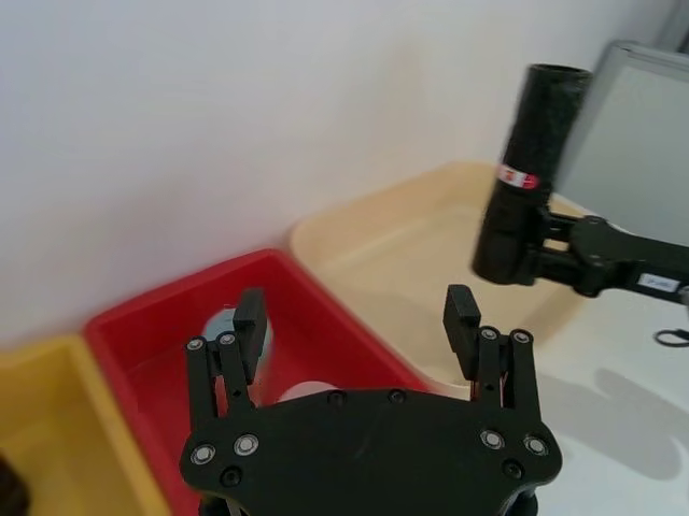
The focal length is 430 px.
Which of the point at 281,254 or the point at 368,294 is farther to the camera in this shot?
the point at 368,294

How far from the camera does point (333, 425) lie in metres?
0.104

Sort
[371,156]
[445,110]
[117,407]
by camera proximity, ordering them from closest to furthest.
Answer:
[117,407], [371,156], [445,110]

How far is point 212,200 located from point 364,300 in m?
0.199

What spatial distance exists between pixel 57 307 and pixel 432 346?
0.332m

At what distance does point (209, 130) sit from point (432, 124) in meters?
0.287

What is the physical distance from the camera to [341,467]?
3.72 inches

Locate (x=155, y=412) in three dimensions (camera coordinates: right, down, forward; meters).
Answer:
(-0.156, 0.123, 0.347)

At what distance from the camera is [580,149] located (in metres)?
0.797

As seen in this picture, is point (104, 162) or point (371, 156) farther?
point (371, 156)

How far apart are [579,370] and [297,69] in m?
0.400

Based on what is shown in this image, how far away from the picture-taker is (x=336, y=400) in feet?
0.365

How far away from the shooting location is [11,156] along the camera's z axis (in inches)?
9.73

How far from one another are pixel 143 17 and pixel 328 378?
0.307m

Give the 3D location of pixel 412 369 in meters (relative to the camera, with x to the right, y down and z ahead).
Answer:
(0.052, 0.081, 0.324)

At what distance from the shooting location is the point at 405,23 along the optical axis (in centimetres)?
39.1

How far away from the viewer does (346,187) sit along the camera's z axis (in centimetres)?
46.5

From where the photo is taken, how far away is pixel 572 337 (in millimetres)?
471

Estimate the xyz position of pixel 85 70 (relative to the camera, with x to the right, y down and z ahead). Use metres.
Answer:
(-0.153, -0.114, 0.248)

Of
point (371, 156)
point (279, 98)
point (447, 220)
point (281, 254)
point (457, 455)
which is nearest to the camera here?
point (457, 455)

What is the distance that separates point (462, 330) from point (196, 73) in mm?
255

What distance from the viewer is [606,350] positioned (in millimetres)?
462

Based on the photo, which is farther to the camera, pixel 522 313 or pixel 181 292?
pixel 522 313
